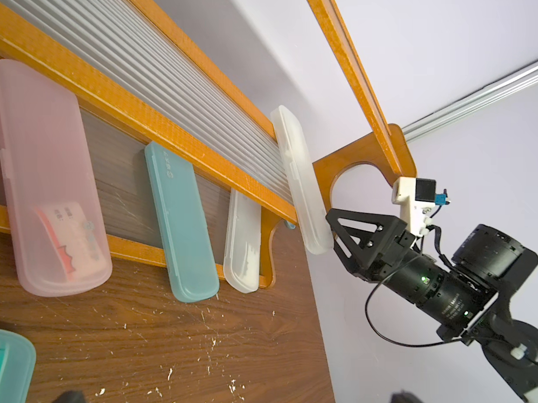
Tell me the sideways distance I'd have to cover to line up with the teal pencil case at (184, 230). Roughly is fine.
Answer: left: 8 cm
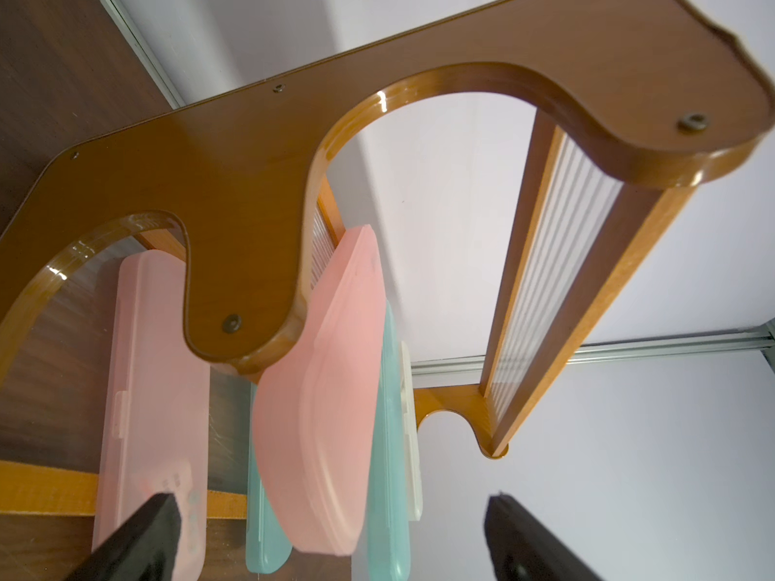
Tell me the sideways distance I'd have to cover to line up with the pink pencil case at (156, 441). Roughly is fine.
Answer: left: 12 cm
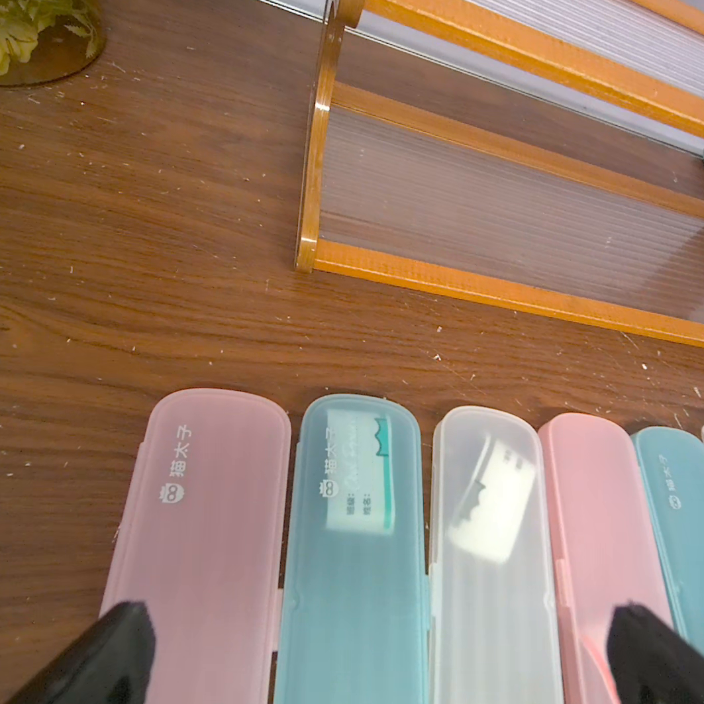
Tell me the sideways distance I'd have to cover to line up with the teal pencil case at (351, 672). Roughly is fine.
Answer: left: 2 cm
